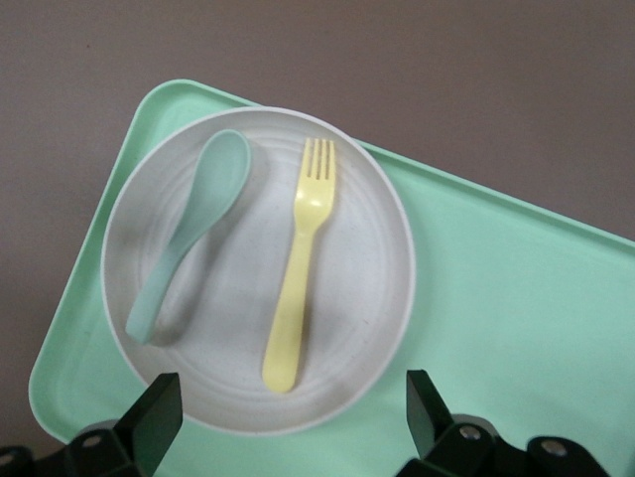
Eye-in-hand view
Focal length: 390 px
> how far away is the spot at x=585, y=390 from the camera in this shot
21.8 cm.
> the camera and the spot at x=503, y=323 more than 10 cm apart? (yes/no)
Yes.
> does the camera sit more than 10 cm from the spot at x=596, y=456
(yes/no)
Yes.
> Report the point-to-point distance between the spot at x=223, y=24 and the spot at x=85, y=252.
They're about 18.8 cm apart.
